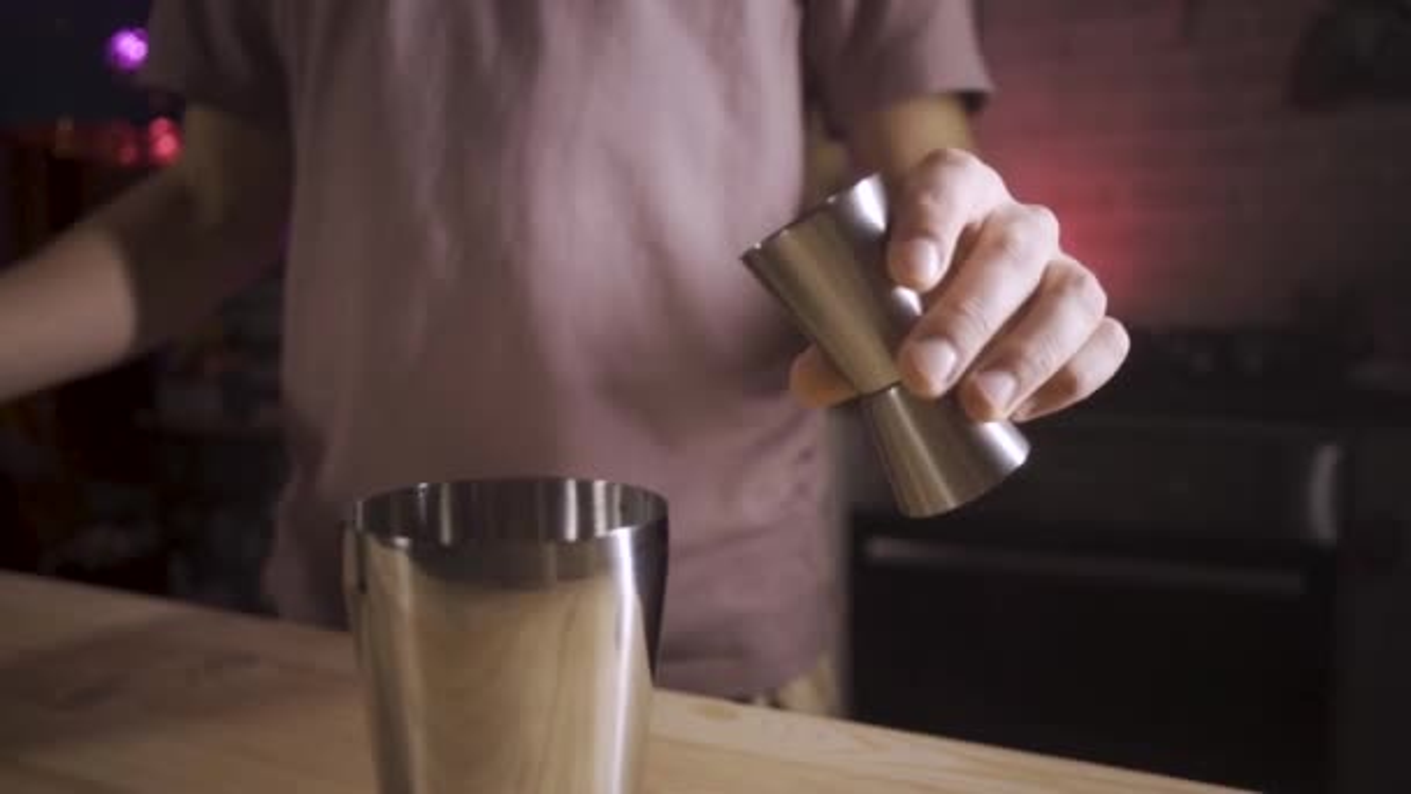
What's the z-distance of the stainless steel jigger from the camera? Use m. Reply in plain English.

About 0.555 m from the camera.

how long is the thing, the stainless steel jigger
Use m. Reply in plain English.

It measures roughly 0.103 m.

